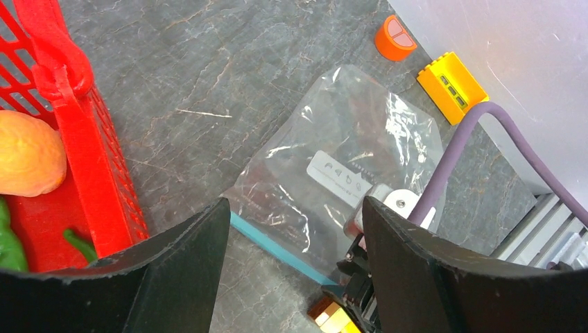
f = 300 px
Question: how far left or right do the fingers have to go to be in line with the bag seen at <347, 139>
[inches]
Answer: right: 2.8 inches

Question: Forward distance along the gripper's axis, fingertips to the bag seen at <347, 139>, in inches?
Answer: 8.7 inches

